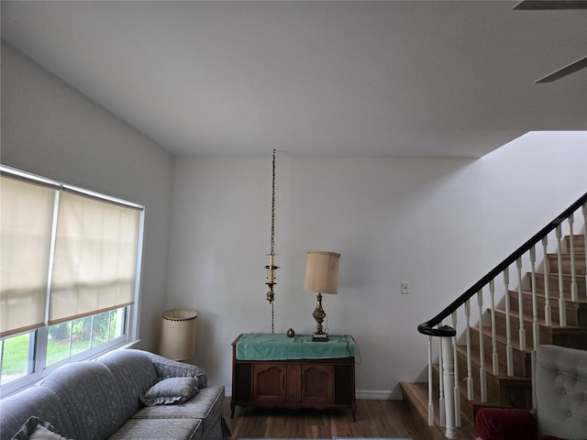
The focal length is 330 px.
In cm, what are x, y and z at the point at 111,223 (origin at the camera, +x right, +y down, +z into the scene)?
(-152, 3, 279)

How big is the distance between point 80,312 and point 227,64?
201 centimetres

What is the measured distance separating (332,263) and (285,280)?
694 millimetres

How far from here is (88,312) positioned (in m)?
2.51

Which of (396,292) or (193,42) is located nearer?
(193,42)

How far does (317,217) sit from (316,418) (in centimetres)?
199

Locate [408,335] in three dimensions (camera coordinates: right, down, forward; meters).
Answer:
(1.24, 1.25, 3.59)

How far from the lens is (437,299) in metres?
3.62

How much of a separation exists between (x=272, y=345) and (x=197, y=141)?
212 cm

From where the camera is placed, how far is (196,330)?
12.1ft

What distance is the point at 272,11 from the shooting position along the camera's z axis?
152 centimetres

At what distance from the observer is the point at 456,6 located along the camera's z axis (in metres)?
1.49

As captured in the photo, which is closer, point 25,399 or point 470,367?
point 25,399

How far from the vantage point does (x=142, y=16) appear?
62.0 inches

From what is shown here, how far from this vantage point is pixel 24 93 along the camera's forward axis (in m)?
1.90

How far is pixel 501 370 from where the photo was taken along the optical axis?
271 cm

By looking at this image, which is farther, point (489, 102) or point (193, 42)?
point (489, 102)

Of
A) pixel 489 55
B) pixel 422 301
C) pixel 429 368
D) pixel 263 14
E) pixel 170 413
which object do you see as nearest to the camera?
pixel 263 14

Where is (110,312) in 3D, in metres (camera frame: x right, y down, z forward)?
(-1.60, 0.81, 2.93)

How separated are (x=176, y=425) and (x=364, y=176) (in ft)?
9.55

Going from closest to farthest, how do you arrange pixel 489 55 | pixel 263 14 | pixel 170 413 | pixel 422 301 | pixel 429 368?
pixel 263 14, pixel 489 55, pixel 170 413, pixel 429 368, pixel 422 301

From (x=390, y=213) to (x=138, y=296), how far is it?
108 inches

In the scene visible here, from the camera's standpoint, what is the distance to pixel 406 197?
375 centimetres
